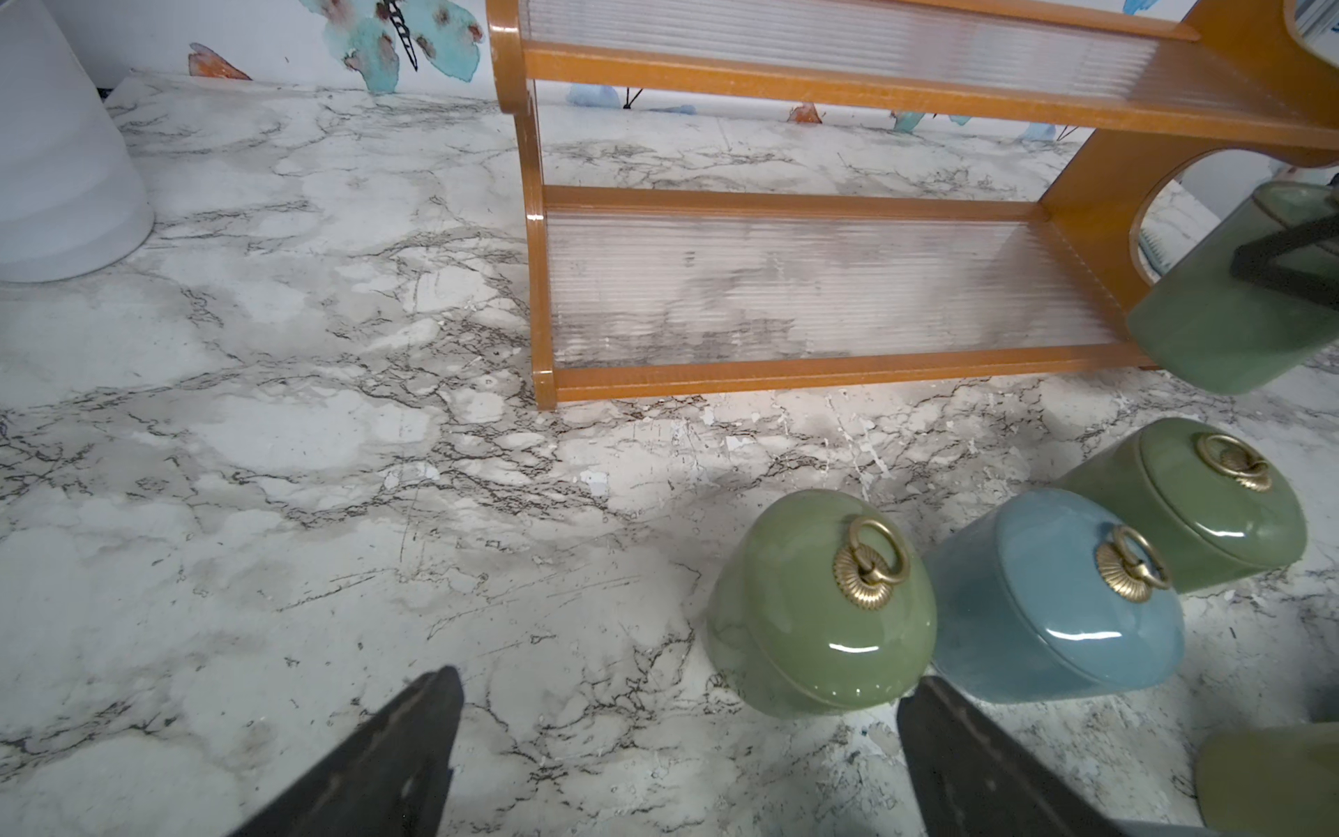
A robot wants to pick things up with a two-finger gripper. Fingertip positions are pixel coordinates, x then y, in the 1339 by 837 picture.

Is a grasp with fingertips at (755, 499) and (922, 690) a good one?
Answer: Yes

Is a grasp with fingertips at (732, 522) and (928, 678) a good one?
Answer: Yes

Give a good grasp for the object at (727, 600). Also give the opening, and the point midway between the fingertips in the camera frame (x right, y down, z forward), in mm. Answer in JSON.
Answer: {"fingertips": [[755, 497], [896, 721]], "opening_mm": 90, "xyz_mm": [57, 64, 186]}

